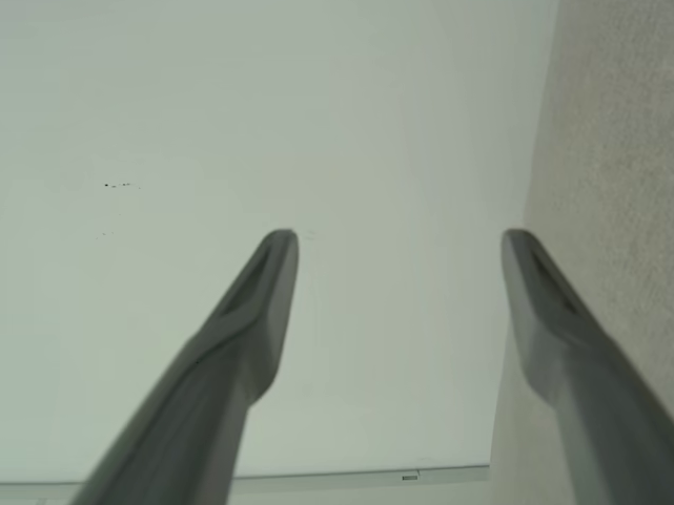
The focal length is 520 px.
Distance from camera: which is greater, pixel (517, 116) or pixel (563, 126)?

pixel (517, 116)

Estimate the camera's range to pixel (157, 409). Measure in centimetres.

7.3

What's the camera depth reading for pixel (303, 403)? Measure in centimetres.

100.5

Depth reading at pixel (67, 123)? Measure in centimetres.

66.7

Which is the more distant of pixel (105, 249) and pixel (530, 132)?

pixel (105, 249)

How much distance lies between pixel (67, 123) and pixel (105, 249), point to point? Measure in centimetres.

19.9

